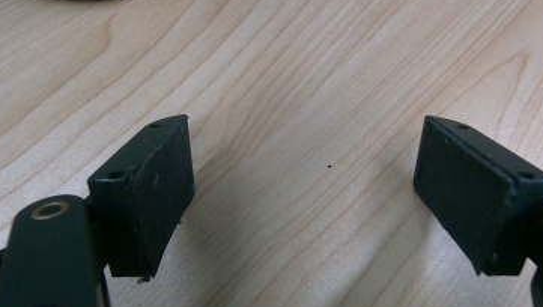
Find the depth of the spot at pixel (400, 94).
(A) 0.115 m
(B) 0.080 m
A
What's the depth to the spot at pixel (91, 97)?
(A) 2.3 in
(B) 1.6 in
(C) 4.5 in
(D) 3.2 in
C
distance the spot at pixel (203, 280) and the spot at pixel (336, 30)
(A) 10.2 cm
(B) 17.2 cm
A
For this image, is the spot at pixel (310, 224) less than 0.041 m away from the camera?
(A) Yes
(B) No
B
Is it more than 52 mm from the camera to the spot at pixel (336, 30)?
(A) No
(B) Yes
B
